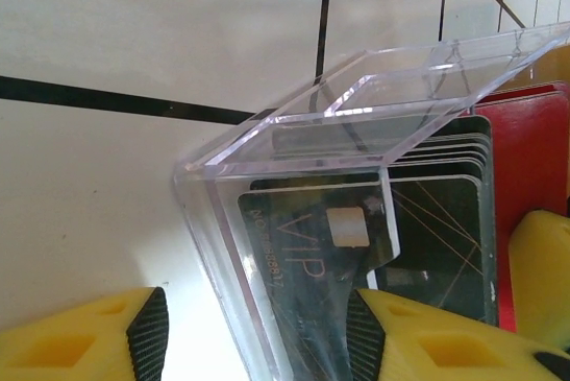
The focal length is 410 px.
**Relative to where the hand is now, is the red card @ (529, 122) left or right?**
right

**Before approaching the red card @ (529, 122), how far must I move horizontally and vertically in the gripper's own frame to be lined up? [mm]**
right by 72 / up by 32

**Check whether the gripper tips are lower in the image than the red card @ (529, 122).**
yes

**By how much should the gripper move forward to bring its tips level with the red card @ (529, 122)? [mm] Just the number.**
33

